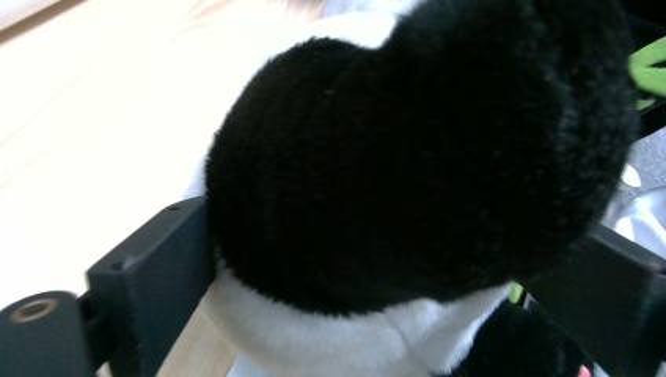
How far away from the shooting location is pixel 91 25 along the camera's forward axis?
233 millimetres

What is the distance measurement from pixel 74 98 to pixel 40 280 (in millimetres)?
110

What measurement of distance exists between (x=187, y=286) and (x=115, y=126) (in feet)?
0.543

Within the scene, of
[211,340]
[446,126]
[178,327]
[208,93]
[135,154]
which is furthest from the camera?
[208,93]

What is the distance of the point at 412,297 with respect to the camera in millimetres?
71

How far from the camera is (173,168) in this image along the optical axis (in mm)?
196

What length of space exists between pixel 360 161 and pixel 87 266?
6.44 inches

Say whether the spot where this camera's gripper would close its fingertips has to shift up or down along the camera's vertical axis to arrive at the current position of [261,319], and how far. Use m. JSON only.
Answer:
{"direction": "down", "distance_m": 0.026}

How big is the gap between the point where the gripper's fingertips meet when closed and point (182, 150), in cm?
13.8

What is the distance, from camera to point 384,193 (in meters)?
0.060

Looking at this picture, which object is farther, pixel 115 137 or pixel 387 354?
pixel 115 137

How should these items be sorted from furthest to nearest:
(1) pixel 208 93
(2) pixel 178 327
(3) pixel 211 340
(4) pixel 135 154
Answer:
(1) pixel 208 93 > (4) pixel 135 154 > (3) pixel 211 340 > (2) pixel 178 327

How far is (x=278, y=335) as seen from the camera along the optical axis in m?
0.083

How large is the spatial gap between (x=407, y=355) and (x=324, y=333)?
2.0 centimetres

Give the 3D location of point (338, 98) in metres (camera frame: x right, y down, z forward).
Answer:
(0.001, -0.017, 0.065)

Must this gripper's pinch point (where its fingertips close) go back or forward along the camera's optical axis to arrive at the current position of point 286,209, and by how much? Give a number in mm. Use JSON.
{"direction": "back", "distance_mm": 40}

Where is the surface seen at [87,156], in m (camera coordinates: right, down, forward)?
(-0.136, -0.018, 0.188)

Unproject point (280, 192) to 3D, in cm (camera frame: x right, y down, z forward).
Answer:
(-1.1, 0.1, 7.4)

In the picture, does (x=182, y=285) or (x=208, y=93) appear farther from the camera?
(x=208, y=93)

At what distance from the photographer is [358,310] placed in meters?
0.078

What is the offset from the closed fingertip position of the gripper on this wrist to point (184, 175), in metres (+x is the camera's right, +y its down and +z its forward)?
(-0.096, -0.014, 0.083)

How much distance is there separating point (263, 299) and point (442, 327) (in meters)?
0.044

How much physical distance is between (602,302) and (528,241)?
0.096ft

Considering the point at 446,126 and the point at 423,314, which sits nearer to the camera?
the point at 446,126

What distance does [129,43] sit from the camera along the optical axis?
233 mm

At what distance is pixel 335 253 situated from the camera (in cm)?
6.9

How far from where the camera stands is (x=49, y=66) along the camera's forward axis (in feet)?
0.687
